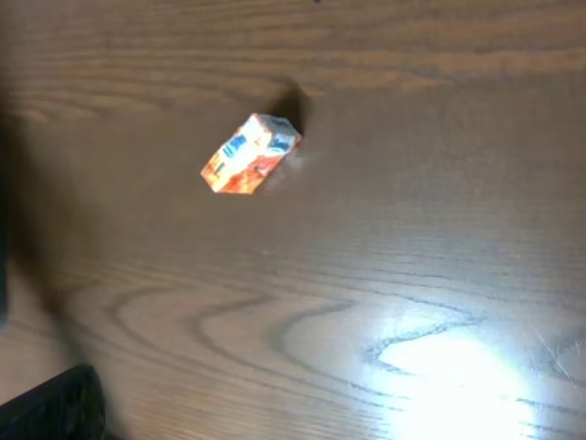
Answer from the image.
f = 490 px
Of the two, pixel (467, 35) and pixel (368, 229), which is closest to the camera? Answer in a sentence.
In this photo, of pixel (467, 35) and pixel (368, 229), the one closer to the camera is pixel (467, 35).

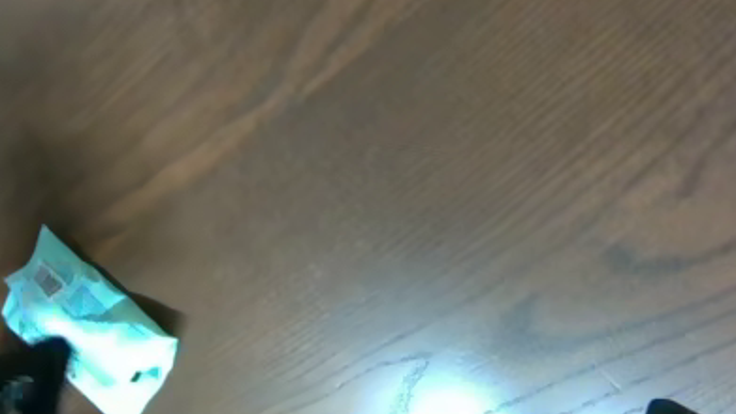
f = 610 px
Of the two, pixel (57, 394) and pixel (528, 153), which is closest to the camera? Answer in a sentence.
In this photo, of pixel (57, 394) and pixel (528, 153), the one closer to the camera is pixel (57, 394).

